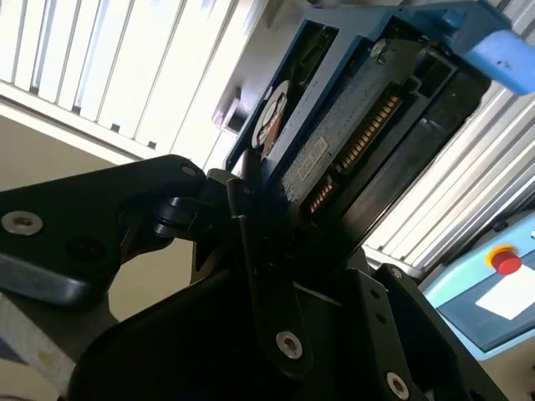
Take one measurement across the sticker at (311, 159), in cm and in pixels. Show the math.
Actual size ≈ 1.6 cm
Opposite edges: (299, 177), (325, 140)
Apparent size = √((325 - 299)² + (177 - 140)²) = 45 px
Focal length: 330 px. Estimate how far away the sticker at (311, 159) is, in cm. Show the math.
Distance = focal length × actual size / apparent size = 330 × 1.6 / 45 = 11.7 cm
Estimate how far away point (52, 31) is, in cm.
29.7
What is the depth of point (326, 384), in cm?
7.0
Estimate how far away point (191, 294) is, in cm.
7.7
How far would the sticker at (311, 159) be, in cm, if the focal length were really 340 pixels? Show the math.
Distance = focal length × actual size / apparent size = 340 × 1.6 / 45 = 12.1 cm
